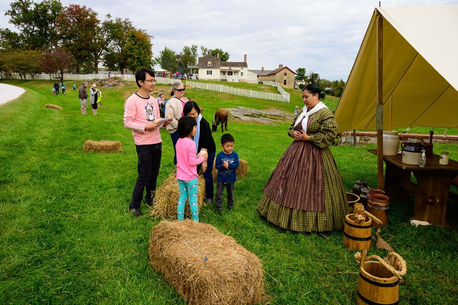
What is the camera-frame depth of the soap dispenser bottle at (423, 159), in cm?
414.5
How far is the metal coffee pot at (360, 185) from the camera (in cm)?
519.1
